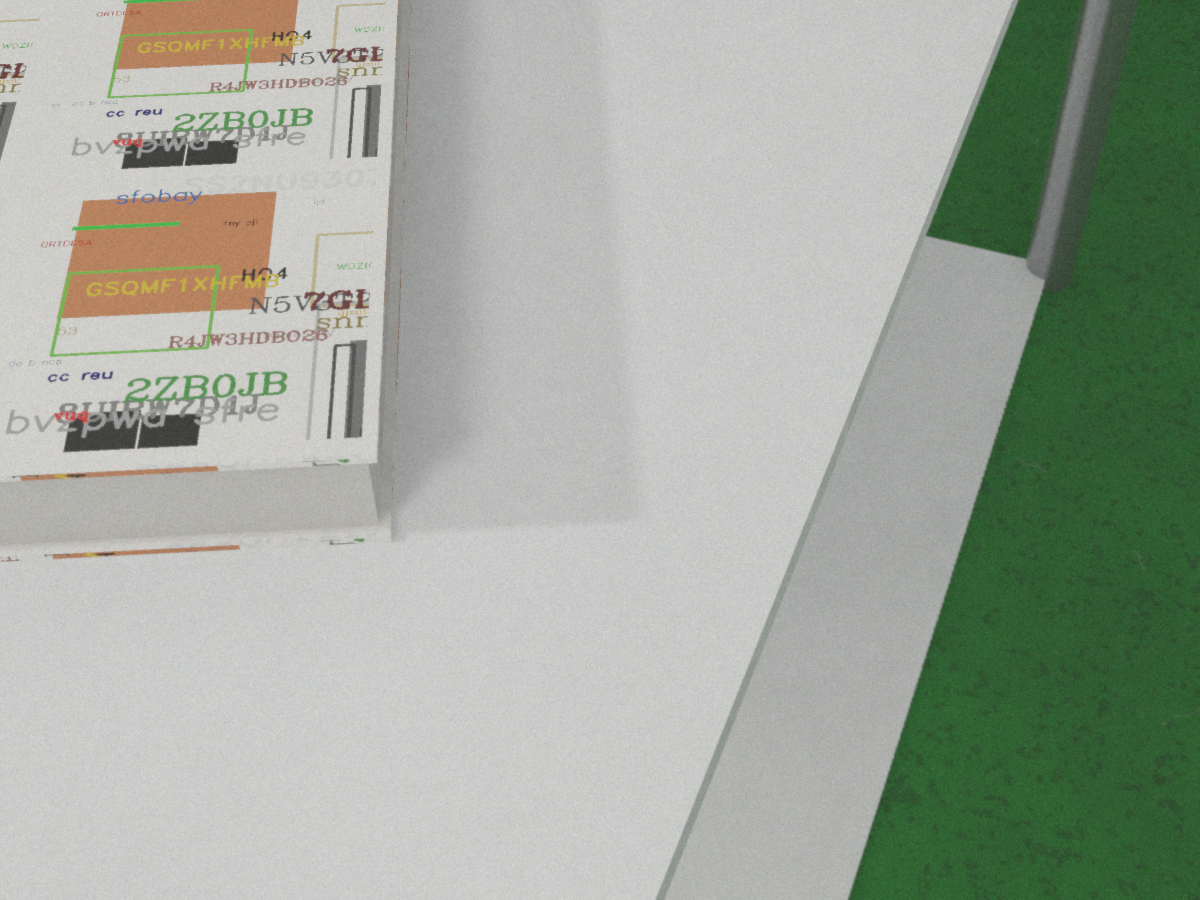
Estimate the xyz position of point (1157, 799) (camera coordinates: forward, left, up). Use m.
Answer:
(0.552, -0.174, -0.109)

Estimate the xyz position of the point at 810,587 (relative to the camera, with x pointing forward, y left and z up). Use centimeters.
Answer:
(60.3, -7.2, -4.7)

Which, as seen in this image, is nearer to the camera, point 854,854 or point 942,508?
point 854,854

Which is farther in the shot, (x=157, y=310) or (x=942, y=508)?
(x=942, y=508)

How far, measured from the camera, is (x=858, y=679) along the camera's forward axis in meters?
0.578

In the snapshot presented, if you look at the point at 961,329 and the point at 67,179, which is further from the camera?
the point at 961,329

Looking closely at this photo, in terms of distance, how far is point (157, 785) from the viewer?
0.671 ft

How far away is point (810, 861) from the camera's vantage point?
0.535 m

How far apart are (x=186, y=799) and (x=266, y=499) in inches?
1.57

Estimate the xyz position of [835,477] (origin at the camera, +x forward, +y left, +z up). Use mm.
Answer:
(636, -85, -10)

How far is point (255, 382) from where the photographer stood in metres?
0.224

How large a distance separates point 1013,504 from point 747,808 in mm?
162

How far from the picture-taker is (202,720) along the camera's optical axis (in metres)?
0.210

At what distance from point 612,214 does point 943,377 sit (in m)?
0.419

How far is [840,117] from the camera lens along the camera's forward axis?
284 mm

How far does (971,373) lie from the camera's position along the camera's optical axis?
66.9cm

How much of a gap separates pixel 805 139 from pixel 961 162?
19.72 inches

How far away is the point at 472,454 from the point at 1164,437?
47.3 centimetres

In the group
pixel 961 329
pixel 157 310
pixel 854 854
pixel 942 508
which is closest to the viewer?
pixel 157 310

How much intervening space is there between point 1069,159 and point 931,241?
0.077 m

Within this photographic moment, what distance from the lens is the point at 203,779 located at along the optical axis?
20.5cm

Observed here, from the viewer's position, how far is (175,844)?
0.654ft

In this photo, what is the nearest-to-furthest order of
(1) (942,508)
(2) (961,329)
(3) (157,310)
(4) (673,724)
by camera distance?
(4) (673,724), (3) (157,310), (1) (942,508), (2) (961,329)
